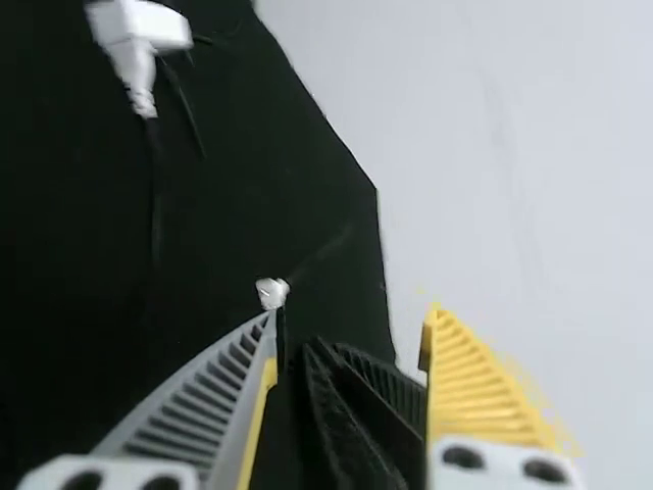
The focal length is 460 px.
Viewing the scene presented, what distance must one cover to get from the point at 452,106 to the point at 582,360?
40.6cm

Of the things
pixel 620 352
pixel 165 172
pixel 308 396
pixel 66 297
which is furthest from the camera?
pixel 620 352

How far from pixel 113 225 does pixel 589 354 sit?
0.614 meters

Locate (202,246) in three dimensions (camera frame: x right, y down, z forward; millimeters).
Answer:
(-75, 5, 310)

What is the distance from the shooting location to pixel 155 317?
250 mm

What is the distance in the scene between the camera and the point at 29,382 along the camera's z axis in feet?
0.623

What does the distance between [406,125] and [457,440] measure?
708 mm

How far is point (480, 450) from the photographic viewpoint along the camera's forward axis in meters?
0.076

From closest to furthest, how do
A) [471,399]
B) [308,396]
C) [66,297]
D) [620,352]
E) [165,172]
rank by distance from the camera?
[471,399] → [308,396] → [66,297] → [165,172] → [620,352]

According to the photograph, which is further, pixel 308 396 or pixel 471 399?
pixel 308 396

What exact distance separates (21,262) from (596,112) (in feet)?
2.350

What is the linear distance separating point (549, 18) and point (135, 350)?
74.7cm

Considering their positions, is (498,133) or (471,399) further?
(498,133)

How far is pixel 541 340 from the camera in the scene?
0.632 m

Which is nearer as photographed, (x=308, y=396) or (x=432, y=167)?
(x=308, y=396)

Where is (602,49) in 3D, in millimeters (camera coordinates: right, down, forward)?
(411, -271, 664)

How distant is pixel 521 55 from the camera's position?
0.701m

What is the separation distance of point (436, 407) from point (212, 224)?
0.864 ft

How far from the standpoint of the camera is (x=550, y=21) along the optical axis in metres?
0.696

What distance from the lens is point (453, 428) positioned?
8.2 centimetres

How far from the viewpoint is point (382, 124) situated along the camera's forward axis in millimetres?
756

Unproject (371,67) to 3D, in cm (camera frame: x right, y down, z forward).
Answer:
(9.5, -28.7, 77.9)

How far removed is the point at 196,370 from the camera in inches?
3.92
